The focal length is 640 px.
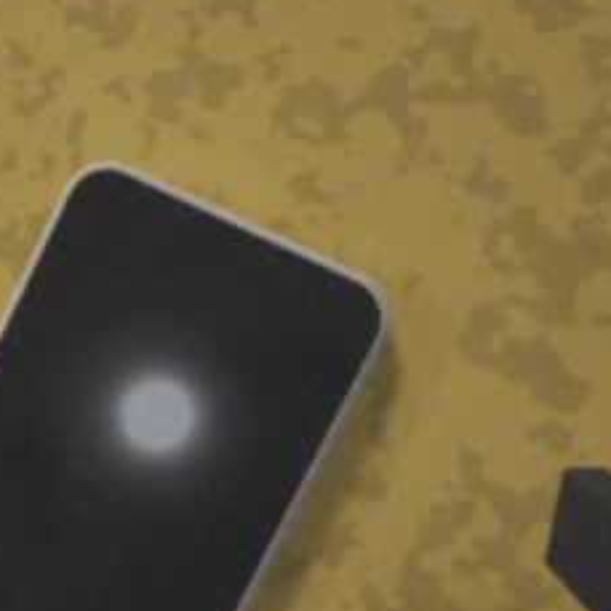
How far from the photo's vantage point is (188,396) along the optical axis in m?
0.124

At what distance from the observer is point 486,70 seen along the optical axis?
144 mm

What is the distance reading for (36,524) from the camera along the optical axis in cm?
11.8

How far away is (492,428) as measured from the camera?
0.445 feet

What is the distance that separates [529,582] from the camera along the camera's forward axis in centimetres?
13.2

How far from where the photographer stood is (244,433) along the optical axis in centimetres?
12.4

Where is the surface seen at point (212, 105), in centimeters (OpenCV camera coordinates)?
(-2.1, -4.2, 14.0)

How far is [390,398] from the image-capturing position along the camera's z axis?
5.31 inches

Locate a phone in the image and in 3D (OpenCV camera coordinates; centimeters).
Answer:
(92,537), at (-4.3, 4.7, 11.9)

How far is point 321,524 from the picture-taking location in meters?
0.131
